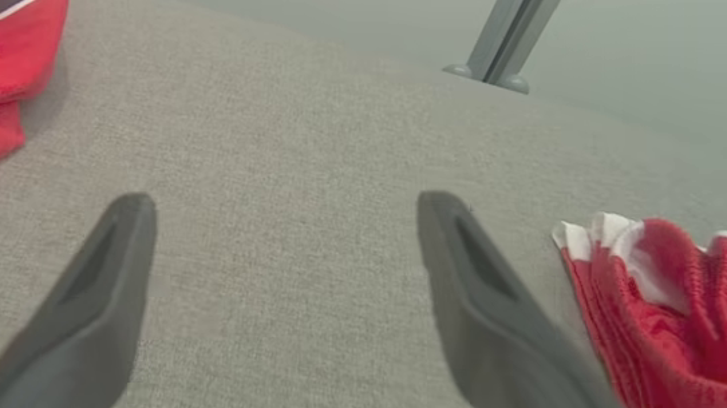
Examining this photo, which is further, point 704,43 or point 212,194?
point 704,43

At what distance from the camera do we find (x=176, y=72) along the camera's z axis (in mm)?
338

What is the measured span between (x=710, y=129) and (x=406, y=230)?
72.3cm

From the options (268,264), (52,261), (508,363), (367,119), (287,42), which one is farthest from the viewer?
(287,42)

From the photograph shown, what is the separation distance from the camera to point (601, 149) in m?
0.432

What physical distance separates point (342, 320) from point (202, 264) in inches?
2.19

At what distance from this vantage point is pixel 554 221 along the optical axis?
1.115ft

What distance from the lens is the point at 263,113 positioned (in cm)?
33.4

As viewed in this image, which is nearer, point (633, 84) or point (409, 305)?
point (409, 305)

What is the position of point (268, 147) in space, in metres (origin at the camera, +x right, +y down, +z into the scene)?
(-0.045, -0.026, 0.310)

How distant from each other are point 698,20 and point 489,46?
236 mm

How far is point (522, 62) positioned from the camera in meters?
0.815

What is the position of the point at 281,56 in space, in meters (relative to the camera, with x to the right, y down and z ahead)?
(-0.050, -0.090, 0.397)

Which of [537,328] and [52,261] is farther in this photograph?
[52,261]

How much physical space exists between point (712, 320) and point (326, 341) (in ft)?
0.485

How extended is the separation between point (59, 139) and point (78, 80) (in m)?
0.050

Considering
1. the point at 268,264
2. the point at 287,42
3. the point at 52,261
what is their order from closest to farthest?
the point at 52,261 → the point at 268,264 → the point at 287,42

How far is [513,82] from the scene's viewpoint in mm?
832

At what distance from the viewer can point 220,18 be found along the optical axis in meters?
0.415

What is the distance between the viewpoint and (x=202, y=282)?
23.7 cm

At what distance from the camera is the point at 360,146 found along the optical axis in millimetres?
338

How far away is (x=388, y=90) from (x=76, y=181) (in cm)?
20.9

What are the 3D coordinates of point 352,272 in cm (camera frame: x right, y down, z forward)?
(-0.4, 2.7, 26.5)
